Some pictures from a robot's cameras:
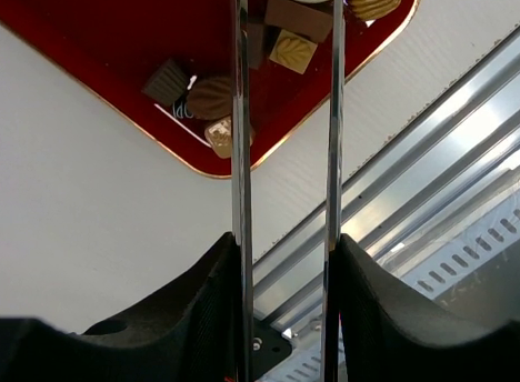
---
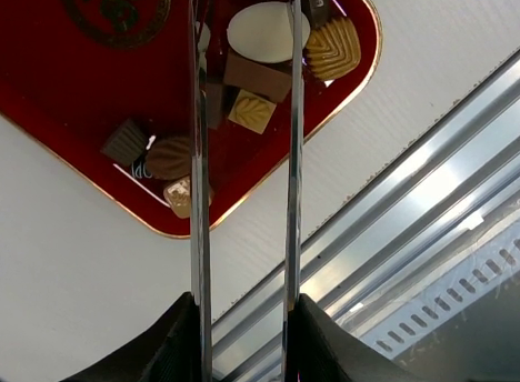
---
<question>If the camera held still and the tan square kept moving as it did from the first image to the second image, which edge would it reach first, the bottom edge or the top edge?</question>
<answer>the bottom edge</answer>
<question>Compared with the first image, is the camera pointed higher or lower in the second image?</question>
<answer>higher</answer>
